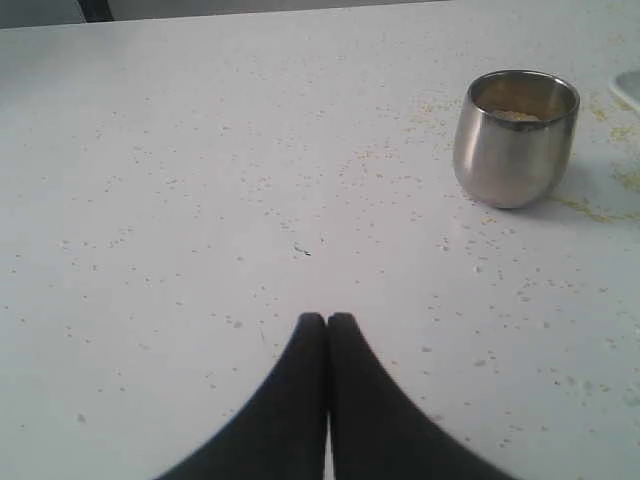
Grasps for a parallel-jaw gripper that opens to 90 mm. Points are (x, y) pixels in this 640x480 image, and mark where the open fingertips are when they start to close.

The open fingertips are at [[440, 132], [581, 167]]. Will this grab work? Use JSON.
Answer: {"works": true}

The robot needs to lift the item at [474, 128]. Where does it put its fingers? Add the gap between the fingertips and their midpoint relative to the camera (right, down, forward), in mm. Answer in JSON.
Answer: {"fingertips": [[445, 124], [587, 145]], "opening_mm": 90, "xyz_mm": [131, -56, 333]}

